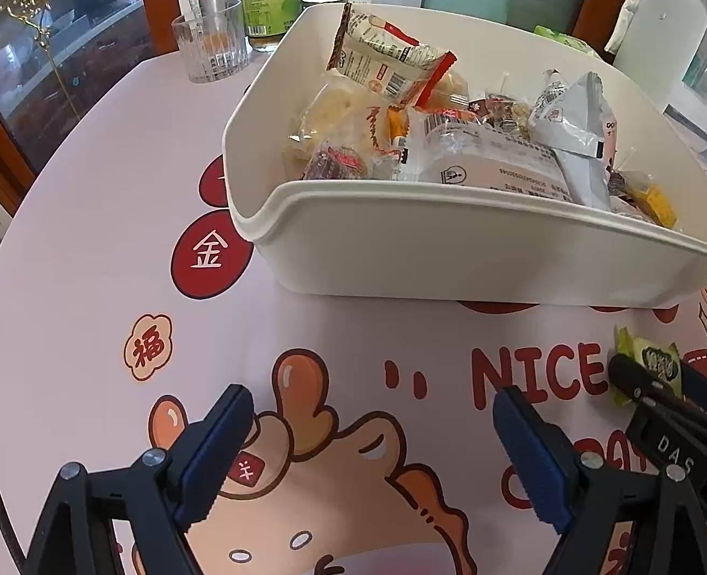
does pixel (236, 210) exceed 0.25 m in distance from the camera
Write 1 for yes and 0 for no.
0
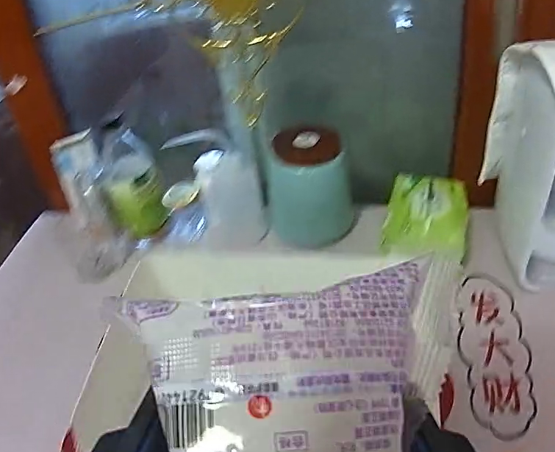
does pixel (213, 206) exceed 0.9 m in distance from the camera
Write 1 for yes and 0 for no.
0
